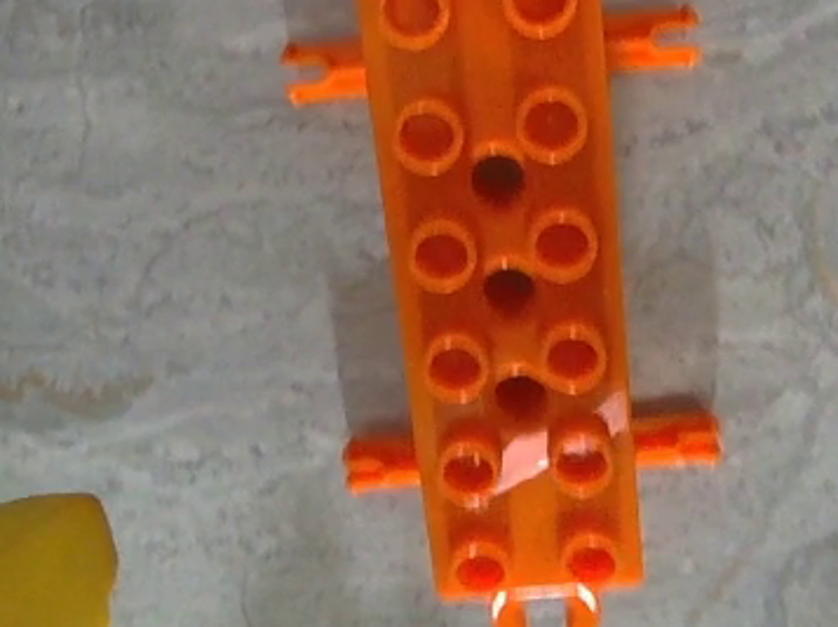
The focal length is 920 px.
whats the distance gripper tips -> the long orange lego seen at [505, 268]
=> 47 mm.
